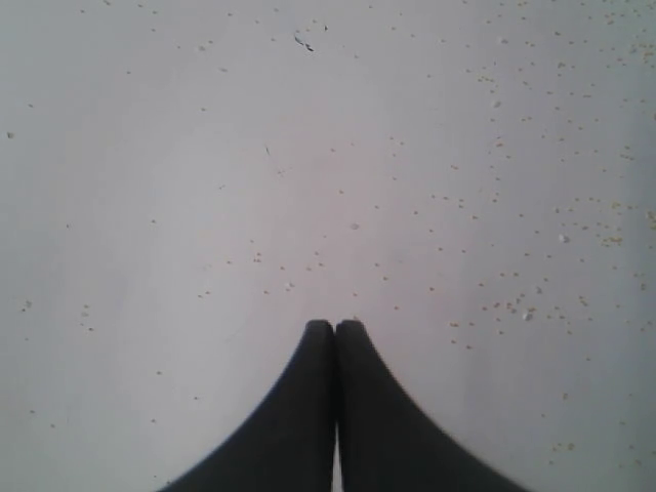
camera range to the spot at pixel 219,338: 297 millimeters
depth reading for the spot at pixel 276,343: 294 millimeters
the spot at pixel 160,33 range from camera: 320 millimeters
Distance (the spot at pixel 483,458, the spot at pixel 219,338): 162 millimeters
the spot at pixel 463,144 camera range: 300 millimeters
